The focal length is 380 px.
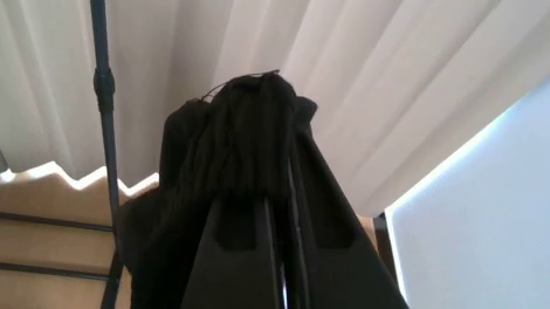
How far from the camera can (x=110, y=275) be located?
1.17 meters

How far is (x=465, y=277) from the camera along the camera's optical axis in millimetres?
1120

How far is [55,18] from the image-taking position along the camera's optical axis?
80.7 cm

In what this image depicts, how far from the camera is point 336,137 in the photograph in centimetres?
117.0

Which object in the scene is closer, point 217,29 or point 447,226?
point 217,29

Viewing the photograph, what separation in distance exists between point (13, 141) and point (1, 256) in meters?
0.36

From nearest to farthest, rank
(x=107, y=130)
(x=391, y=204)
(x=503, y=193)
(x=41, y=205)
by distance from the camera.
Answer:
(x=107, y=130), (x=503, y=193), (x=41, y=205), (x=391, y=204)

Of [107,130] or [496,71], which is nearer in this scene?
[107,130]

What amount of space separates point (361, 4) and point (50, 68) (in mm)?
757

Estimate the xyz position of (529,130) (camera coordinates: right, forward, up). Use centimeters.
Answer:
(62.3, 98.6, 5.9)

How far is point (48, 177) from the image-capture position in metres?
1.31

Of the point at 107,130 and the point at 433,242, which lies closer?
the point at 107,130

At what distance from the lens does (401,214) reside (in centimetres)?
146.7

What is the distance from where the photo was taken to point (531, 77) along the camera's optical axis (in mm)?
952

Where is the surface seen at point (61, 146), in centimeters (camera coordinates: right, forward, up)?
(-69.3, 117.5, 2.4)

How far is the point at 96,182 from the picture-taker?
1.36 meters

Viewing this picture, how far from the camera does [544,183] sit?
3.035 ft

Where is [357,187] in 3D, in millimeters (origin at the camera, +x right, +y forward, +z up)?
(296, 1417, -121)

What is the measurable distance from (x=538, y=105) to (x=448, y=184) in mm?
356

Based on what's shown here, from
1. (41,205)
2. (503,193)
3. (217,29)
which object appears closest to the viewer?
(217,29)

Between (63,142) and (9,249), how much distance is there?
1.263 ft

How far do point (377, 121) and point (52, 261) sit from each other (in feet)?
3.58

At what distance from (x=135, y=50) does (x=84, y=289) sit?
76.9 cm
